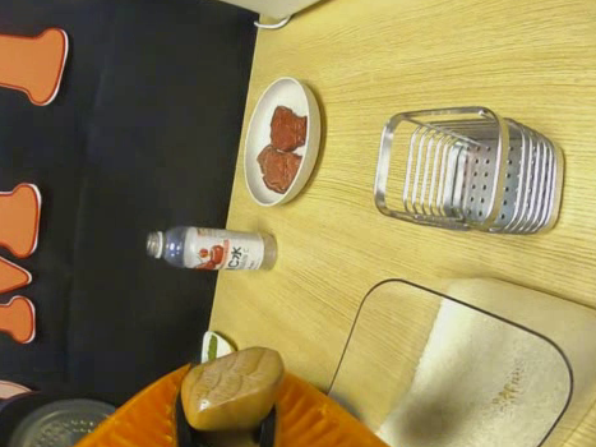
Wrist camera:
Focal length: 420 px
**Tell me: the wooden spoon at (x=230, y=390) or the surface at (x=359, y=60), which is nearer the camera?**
The wooden spoon at (x=230, y=390) sits closer.

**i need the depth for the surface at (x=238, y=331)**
The depth is 753 millimetres.

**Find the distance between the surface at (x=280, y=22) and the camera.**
The surface at (x=280, y=22) sits about 645 millimetres away.

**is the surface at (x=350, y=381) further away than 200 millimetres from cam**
yep

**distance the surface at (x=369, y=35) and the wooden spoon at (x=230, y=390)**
It comes to 470 millimetres.

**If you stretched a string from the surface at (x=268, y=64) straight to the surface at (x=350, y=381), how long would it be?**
~610 millimetres

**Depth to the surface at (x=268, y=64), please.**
I'd say 702 millimetres.

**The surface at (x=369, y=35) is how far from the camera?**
Depth: 443 millimetres.

